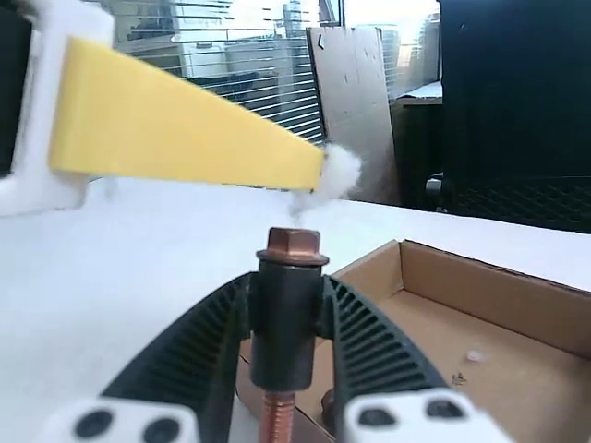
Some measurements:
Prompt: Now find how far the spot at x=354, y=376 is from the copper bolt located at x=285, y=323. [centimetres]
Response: ~4.0 cm

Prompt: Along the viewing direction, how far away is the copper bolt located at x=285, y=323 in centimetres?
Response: 12.4 cm from the camera.

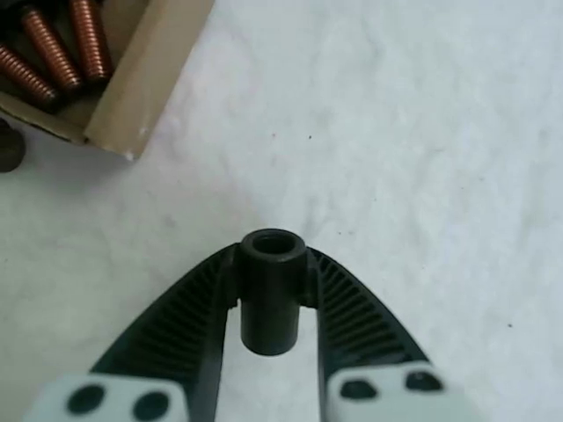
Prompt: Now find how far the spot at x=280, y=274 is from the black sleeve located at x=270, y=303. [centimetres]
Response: ~1.1 cm

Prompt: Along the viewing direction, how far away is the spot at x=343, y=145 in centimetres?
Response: 16.1 cm from the camera.

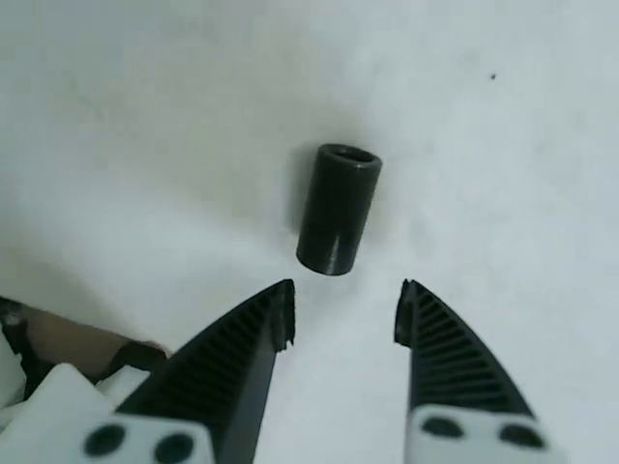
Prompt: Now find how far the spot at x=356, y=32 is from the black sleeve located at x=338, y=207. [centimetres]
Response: ~5.7 cm

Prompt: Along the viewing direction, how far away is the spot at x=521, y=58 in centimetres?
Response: 14.3 cm from the camera.

